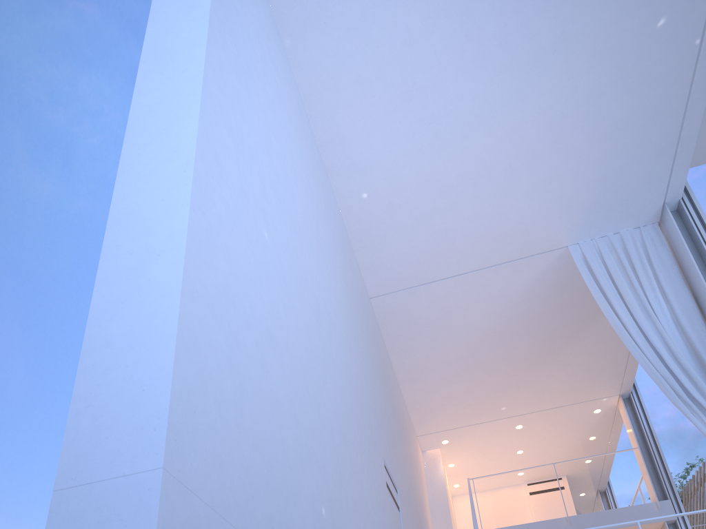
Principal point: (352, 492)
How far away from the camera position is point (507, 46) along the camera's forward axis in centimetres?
245

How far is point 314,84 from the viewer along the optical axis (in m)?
2.53

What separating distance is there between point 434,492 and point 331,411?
10.8ft

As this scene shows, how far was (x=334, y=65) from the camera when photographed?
2.46 meters

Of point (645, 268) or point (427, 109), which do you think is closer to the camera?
point (427, 109)

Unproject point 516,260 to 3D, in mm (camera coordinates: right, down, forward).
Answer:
(1001, -1422, 3468)

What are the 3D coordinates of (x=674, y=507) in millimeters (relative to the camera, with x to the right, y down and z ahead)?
(2415, 117, 4260)

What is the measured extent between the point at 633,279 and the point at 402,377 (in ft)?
5.71

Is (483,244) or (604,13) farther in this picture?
(483,244)

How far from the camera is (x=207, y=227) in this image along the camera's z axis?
3.87 feet

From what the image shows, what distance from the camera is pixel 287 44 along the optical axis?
2385 millimetres

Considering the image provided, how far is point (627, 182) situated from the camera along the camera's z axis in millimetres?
3049

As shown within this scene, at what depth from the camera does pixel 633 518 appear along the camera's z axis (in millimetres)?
4304

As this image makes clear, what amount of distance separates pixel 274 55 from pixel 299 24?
0.31 m

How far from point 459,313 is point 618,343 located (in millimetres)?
1302

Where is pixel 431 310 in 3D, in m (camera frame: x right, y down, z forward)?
(0.53, -1.21, 3.78)

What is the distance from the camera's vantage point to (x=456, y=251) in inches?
133

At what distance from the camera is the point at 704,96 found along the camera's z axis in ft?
8.81

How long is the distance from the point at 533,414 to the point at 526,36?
2951 mm

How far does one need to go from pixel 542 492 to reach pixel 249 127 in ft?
16.5

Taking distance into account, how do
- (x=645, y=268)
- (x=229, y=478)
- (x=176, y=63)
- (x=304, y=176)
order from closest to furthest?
(x=229, y=478) → (x=176, y=63) → (x=304, y=176) → (x=645, y=268)

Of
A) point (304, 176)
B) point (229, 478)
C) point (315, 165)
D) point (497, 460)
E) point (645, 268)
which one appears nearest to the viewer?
point (229, 478)

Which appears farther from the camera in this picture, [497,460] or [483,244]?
[497,460]
